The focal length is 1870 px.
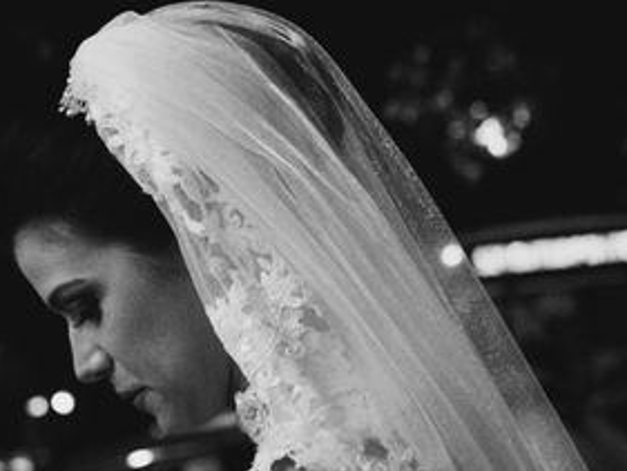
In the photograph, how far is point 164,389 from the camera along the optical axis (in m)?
2.36

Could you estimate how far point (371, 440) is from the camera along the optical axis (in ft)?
7.09

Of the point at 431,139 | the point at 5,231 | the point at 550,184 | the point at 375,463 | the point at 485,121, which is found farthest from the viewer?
the point at 550,184

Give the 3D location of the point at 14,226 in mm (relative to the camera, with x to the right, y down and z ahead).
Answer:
(-395, -12, 2448)

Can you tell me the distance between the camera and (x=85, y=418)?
3878cm

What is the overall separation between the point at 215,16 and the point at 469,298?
547 mm

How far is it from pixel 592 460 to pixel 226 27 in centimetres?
625

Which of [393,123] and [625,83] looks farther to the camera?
[625,83]

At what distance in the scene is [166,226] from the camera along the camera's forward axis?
7.96 feet

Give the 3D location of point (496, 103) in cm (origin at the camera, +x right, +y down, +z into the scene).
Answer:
(182, -131, 1881)

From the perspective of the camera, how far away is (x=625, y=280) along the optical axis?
22.6 meters

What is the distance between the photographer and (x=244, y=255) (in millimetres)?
2359

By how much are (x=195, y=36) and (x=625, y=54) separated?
30.9 metres

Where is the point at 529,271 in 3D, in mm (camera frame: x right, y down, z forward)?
(2599, 431, 22707)

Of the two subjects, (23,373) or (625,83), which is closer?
(625,83)

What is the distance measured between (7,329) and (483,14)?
2039cm

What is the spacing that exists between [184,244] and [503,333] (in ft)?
2.08

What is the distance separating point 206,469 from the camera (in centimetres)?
760

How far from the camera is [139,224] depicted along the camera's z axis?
241 cm

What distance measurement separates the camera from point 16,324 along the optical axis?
41.8 m

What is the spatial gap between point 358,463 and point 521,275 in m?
20.8

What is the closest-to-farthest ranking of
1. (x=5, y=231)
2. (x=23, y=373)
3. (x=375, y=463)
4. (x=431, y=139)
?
(x=375, y=463) → (x=5, y=231) → (x=431, y=139) → (x=23, y=373)

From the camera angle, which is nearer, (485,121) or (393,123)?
(485,121)
